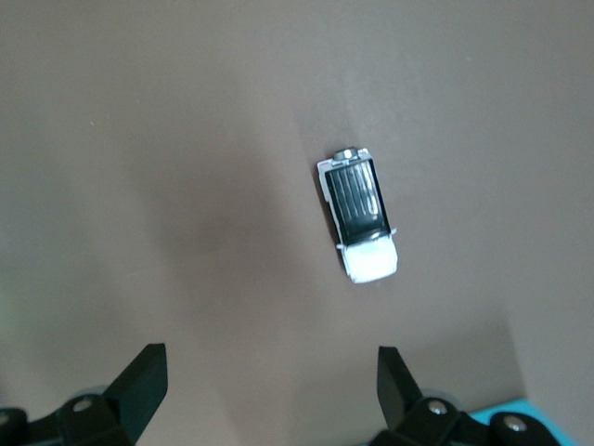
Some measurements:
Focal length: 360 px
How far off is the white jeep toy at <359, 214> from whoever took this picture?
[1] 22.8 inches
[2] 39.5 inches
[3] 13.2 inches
[3]
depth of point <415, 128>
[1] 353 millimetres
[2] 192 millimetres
[1]
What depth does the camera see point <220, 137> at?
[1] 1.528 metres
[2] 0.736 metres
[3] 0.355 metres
[3]
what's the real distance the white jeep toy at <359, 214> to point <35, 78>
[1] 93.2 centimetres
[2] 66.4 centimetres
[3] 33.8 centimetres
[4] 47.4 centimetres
[3]
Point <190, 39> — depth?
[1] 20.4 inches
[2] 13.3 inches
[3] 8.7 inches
[2]
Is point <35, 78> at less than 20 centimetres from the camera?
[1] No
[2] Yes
[1]
